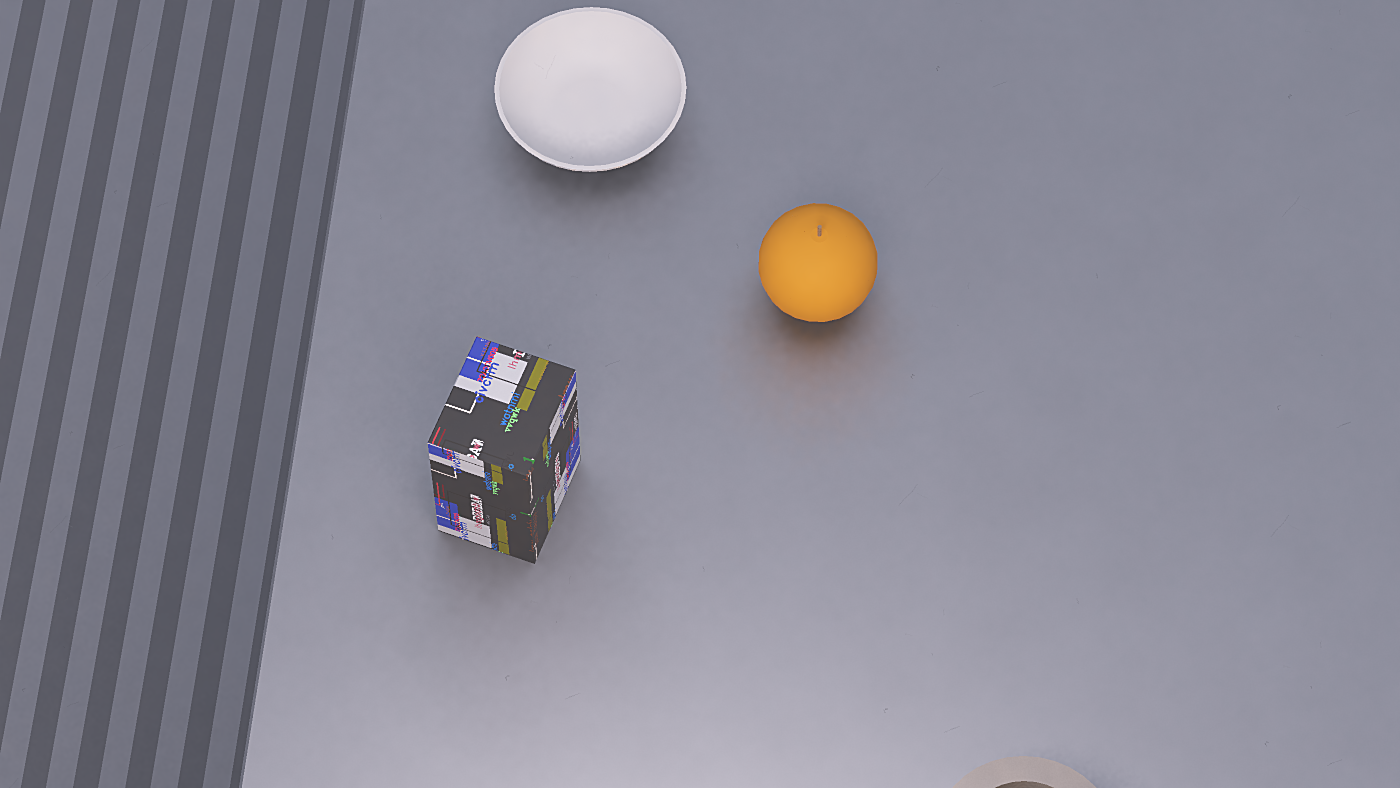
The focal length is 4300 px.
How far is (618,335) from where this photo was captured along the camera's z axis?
269.5 cm

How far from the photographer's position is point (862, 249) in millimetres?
2656

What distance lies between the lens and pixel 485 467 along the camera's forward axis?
2526 millimetres

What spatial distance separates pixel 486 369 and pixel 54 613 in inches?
34.17

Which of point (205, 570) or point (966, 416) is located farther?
point (205, 570)

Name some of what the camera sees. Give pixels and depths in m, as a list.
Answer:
- box [505,449]: 2.523 m

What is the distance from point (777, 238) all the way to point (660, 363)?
0.109 metres

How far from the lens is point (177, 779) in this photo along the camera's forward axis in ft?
10.649

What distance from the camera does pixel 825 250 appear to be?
8.680ft

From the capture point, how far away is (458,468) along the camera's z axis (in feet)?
8.337

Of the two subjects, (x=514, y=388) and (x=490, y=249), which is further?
(x=490, y=249)

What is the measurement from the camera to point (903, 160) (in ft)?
9.038

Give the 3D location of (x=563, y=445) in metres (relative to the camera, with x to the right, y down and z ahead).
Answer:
(-0.082, 0.031, 2.587)

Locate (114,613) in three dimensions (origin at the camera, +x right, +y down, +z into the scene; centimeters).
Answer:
(-45.1, 16.9, 331.1)

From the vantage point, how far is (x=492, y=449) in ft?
8.276

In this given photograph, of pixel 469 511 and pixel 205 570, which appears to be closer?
pixel 469 511

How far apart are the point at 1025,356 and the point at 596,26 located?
14.01 inches

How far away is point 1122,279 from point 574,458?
1.215ft
